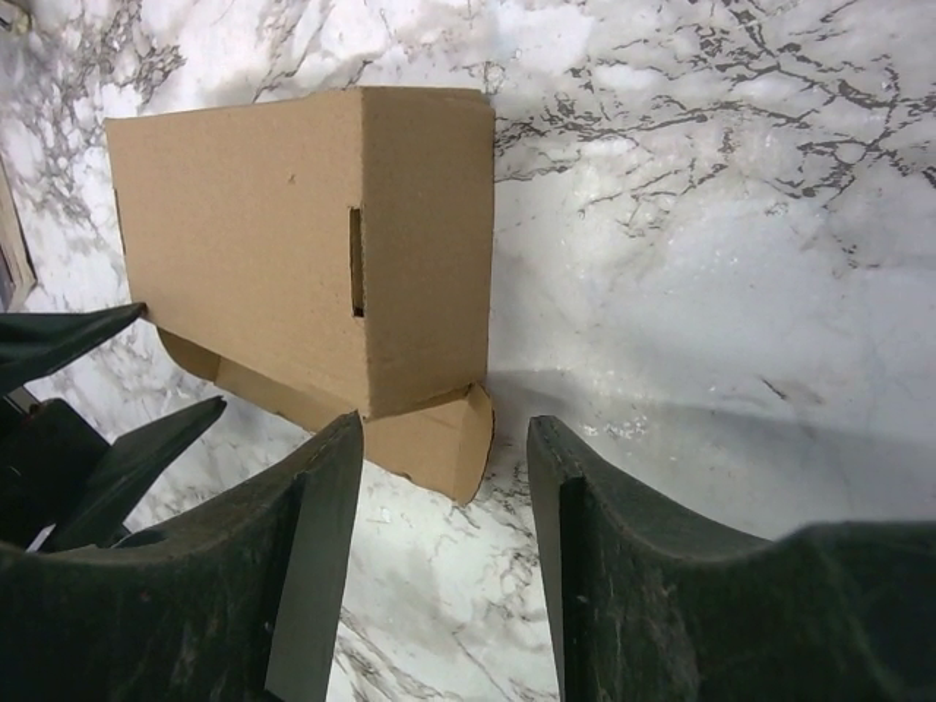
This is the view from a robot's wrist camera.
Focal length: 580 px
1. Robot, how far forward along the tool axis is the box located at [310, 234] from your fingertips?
5.4 cm
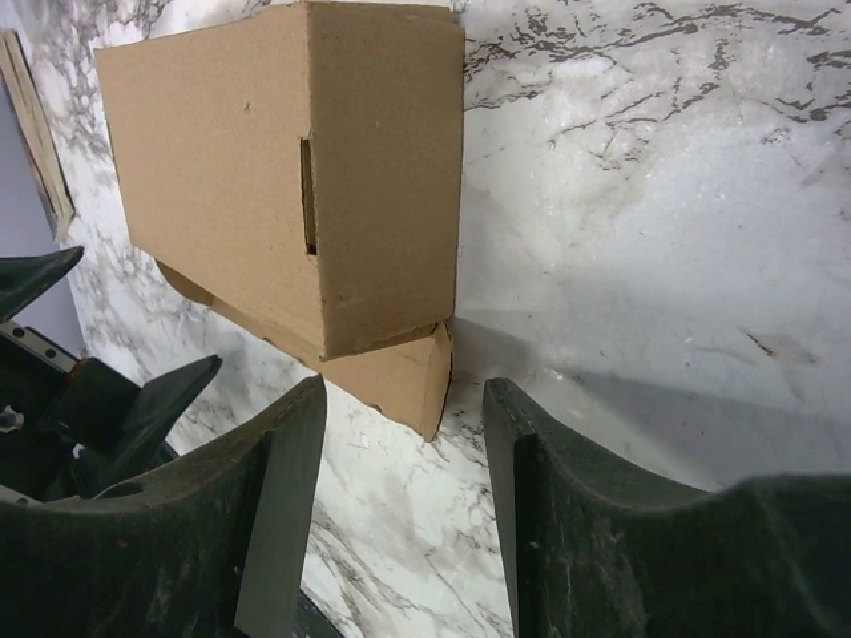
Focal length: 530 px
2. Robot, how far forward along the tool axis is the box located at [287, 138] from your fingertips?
3.8 cm
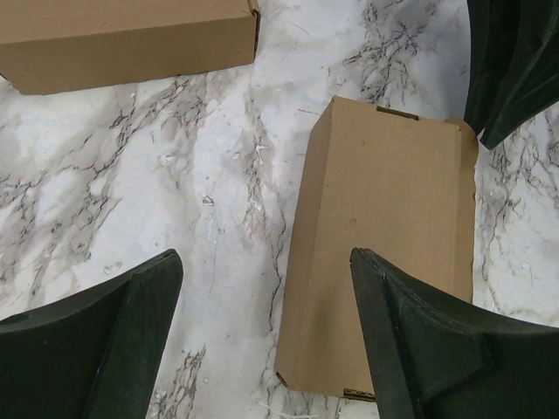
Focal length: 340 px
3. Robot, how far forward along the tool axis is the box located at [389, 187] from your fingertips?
6.8 cm
